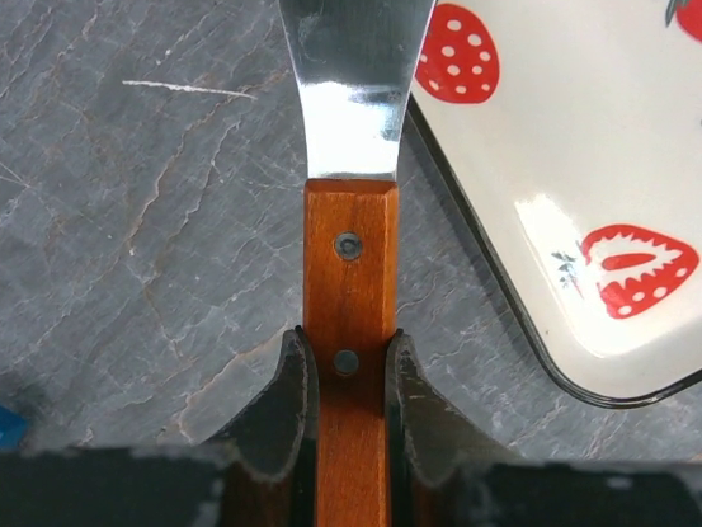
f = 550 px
Point <455, 47> is how far from point <76, 19> (centimetres)? Digits only.
Answer: 19
How far is point <76, 19> from where the picture was taken (centimetres)? Digits only.
Answer: 28
I want to know how far point <672, 168> is from the camera. Use centimetres. Digits only.
Answer: 26
Give the depth of point <425, 343> relative to the camera. Use centimetres. Digits only.
Answer: 28
What's the camera's distance to point <239, 394> (centimetres)? Digits only.
Answer: 29
What's the depth to point <76, 93> (centimetres)? Digits only.
Answer: 29
How far away does point <455, 47> sit from the point where this was shot (centimetres)? Digits only.
Answer: 27
depth of point <570, 42>
Use centimetres. Digits only.
Answer: 26
